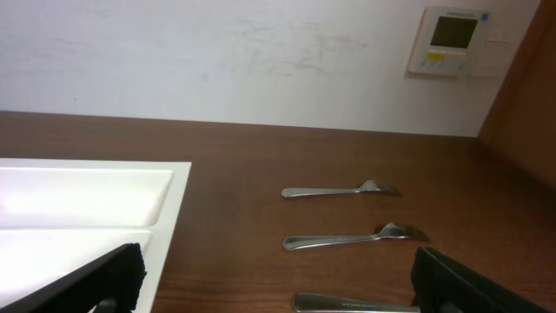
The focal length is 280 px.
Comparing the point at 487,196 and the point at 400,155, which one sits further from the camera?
the point at 400,155

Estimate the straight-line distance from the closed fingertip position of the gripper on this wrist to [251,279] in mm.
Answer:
212

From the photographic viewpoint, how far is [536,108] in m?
0.548

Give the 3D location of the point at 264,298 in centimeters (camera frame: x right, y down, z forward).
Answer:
(-1.0, 13.7, 26.8)

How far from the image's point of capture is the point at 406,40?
1.820 ft

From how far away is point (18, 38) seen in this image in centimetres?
51.1

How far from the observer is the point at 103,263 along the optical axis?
76mm

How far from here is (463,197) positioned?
0.444m

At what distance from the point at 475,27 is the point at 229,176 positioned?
55.4cm

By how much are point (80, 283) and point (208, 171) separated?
38.3 cm

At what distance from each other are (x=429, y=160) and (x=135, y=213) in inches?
20.41

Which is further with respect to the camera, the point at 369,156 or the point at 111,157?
the point at 369,156

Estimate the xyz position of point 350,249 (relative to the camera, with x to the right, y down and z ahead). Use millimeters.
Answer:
(88, 111, 331)

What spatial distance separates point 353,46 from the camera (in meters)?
0.554

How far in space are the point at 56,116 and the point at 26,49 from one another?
128 millimetres

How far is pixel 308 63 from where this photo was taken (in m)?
0.565

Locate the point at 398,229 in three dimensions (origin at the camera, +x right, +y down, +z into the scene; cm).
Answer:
(15.9, 9.6, 36.4)

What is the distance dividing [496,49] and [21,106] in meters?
0.978

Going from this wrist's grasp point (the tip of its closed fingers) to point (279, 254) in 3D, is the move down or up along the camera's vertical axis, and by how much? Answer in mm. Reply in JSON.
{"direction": "down", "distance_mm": 76}

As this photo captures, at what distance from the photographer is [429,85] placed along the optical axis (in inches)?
23.69

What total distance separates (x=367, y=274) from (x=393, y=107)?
1.400 ft

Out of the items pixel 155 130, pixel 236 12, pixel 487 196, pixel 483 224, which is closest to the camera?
pixel 483 224

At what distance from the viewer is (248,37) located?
53.4 centimetres

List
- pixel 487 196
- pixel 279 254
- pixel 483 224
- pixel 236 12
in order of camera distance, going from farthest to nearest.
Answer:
pixel 236 12 > pixel 487 196 > pixel 483 224 > pixel 279 254

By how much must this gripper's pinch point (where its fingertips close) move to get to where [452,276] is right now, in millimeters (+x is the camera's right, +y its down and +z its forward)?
(47, -3, -21)

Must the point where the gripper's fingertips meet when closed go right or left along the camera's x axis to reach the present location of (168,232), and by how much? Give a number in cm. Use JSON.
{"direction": "left", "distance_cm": 10.3}
